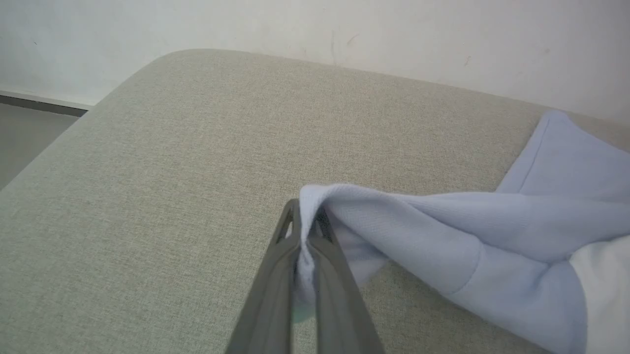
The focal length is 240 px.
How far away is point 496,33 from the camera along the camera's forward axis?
42.5cm

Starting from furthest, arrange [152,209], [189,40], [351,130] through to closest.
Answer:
[189,40] > [351,130] > [152,209]

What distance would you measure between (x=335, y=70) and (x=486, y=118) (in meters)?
0.228

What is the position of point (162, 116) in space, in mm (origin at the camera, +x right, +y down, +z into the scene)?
(-175, -64, 279)

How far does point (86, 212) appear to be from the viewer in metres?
0.197

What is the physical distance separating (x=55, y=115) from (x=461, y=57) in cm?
133.0

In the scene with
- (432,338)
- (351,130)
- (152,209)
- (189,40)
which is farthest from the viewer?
(189,40)

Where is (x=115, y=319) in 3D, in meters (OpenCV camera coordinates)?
(-0.125, 0.094, 0.148)

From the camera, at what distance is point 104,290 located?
0.521 feet

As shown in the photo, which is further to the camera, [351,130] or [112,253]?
[351,130]

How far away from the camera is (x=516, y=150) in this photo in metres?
0.265

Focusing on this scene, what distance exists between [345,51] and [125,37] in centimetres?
56.8

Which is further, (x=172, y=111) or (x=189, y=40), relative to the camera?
(x=189, y=40)

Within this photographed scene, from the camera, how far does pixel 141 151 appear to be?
0.241 meters

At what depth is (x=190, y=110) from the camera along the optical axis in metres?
0.287

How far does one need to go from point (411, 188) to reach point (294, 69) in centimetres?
26.7

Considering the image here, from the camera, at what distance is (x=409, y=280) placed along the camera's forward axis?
0.563 feet

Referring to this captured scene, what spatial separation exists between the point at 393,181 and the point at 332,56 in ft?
1.364

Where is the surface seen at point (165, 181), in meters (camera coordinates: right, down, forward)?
(-0.133, 0.009, 0.216)

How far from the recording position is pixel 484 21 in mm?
416

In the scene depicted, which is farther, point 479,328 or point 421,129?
point 421,129

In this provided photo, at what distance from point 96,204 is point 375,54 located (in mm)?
523

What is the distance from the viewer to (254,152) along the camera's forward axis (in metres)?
0.241
